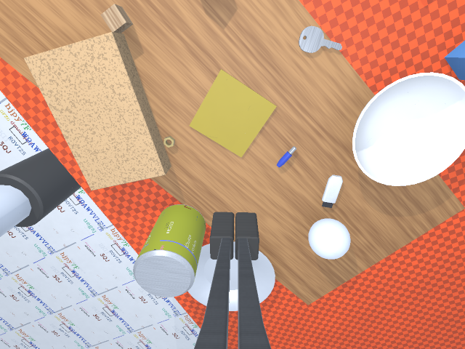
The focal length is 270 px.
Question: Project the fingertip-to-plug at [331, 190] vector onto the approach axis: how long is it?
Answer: I'd say 22.3cm.

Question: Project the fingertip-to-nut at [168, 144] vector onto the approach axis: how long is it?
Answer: I'd say 23.4cm.

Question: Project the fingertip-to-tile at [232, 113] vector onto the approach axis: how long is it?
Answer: I'd say 23.4cm.

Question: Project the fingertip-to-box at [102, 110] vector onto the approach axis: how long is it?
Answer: I'd say 20.8cm.

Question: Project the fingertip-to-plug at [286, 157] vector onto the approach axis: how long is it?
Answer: I'd say 22.5cm.

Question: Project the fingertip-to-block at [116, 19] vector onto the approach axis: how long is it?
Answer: I'd say 22.3cm.

